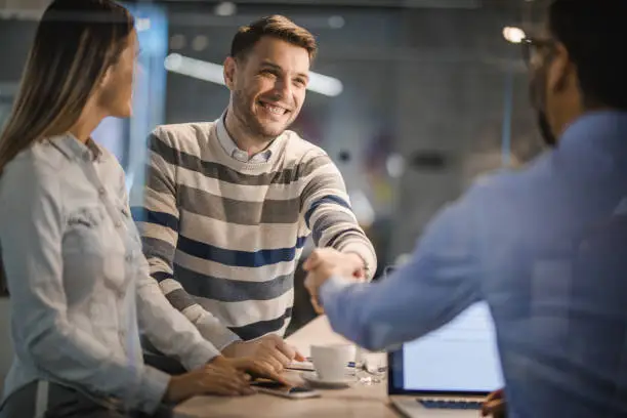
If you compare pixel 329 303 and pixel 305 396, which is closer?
pixel 329 303

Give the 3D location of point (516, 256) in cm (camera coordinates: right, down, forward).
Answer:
(31, 7, 131)

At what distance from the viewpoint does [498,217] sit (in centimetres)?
131

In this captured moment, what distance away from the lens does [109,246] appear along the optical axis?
173 centimetres

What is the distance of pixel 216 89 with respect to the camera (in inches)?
74.0

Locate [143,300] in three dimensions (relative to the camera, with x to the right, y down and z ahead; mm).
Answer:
(-360, 195, 1835)

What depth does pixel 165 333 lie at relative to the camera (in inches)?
73.1

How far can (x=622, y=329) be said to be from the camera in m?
1.34

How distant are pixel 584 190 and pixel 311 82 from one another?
0.74 m

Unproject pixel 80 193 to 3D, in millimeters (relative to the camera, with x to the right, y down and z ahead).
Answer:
(-457, -31, 1692)

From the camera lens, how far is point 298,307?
1.97 m

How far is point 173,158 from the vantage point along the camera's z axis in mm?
1872

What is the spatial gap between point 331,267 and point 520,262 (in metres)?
0.42

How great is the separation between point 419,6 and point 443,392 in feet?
2.71

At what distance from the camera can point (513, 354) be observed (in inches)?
53.1

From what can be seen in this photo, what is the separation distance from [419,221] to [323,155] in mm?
267

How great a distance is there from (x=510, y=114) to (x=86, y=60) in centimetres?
87

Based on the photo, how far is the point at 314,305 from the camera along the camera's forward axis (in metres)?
1.82

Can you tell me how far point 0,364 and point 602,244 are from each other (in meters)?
1.21

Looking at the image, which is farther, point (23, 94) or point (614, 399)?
point (23, 94)
